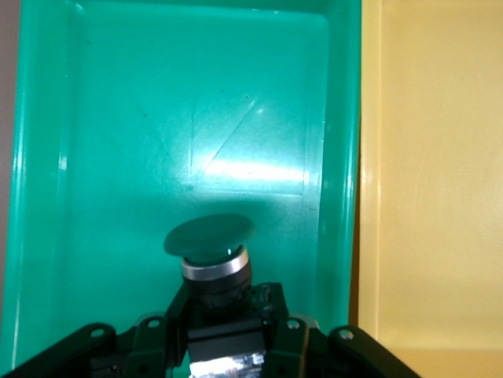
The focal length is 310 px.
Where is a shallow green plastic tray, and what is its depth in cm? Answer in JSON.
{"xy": [167, 113], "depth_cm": 24.5}
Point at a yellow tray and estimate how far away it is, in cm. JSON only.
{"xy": [432, 220], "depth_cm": 24.5}
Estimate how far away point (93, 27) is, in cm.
24.6
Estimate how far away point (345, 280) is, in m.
0.222
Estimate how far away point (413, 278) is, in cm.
24.5
